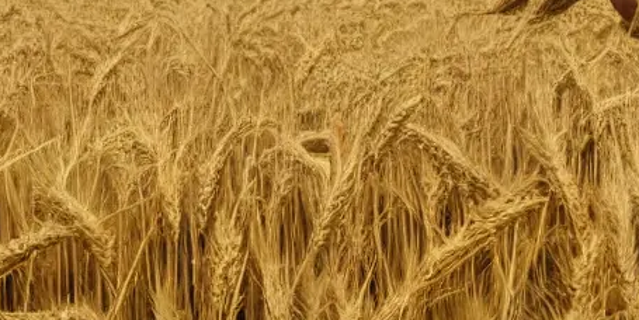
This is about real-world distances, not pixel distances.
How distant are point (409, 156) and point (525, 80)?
42.3 inches

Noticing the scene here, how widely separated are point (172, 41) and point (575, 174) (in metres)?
2.95

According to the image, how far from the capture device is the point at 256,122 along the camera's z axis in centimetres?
252

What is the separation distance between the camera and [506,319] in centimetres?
179

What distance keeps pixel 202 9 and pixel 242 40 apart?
2660mm

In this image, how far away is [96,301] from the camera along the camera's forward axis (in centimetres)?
218

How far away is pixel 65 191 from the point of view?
1831 millimetres

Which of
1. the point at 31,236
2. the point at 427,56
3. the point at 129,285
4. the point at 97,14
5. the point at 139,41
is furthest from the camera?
the point at 97,14

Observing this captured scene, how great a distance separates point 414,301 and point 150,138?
0.68 meters

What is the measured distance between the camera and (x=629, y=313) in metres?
1.67

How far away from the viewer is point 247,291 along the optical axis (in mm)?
2298

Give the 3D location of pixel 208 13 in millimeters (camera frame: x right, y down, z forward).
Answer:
(-621, -823, 6824)

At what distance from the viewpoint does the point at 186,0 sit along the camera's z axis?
9192 mm

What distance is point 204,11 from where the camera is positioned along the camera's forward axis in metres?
7.00

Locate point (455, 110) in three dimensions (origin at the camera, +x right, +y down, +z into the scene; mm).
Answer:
(345, -128, 3149)

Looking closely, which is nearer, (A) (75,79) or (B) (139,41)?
(A) (75,79)

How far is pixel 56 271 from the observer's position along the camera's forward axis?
219 centimetres

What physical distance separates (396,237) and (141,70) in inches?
59.0

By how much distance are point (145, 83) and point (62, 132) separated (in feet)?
2.95

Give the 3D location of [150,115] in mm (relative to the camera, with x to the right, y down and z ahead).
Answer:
(-360, -94, 2602)

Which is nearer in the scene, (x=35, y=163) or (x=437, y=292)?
(x=437, y=292)

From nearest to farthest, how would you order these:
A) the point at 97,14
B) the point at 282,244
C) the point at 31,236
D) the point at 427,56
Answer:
the point at 31,236
the point at 282,244
the point at 427,56
the point at 97,14
